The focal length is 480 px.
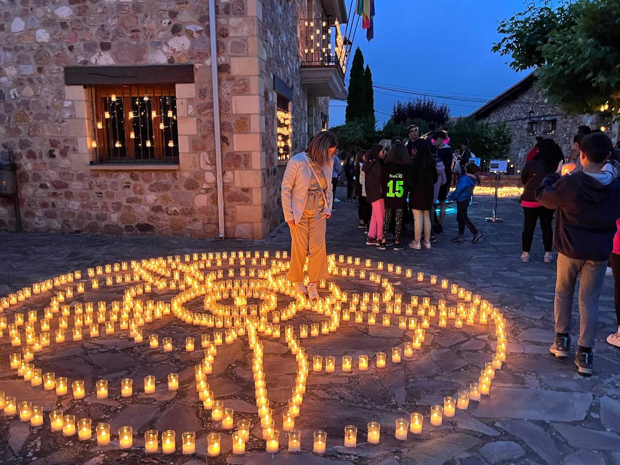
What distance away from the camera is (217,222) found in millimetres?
9143

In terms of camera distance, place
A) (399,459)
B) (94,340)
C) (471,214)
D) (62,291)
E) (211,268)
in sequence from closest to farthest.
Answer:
(399,459)
(94,340)
(62,291)
(211,268)
(471,214)

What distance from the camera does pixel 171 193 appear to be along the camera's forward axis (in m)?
9.15

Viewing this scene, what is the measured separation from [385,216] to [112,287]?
4.59 m

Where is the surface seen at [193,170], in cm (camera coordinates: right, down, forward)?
(-222, -118, 901)

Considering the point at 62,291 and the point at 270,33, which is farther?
the point at 270,33

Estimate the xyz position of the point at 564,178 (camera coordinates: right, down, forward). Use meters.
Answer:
(1.92, -0.41, 3.63)

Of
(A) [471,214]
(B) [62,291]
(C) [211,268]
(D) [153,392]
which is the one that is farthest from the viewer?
(A) [471,214]

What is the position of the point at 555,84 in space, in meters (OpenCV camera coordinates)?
(5.70, -3.45, 11.12)

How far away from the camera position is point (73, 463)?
2.71m

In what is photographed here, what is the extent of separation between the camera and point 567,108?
1156 centimetres

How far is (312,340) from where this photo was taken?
456 centimetres

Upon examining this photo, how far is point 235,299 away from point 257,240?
352 centimetres

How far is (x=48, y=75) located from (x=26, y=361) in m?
6.97

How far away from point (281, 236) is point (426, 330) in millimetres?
5042

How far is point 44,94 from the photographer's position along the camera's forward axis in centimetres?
911

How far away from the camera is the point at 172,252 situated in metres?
8.06

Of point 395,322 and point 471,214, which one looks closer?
point 395,322

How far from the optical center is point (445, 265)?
731 centimetres

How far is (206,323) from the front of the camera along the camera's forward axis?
16.0 ft

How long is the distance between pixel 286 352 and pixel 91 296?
2.91 metres

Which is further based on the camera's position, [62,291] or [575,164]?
[62,291]

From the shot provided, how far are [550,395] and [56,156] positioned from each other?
9299 mm
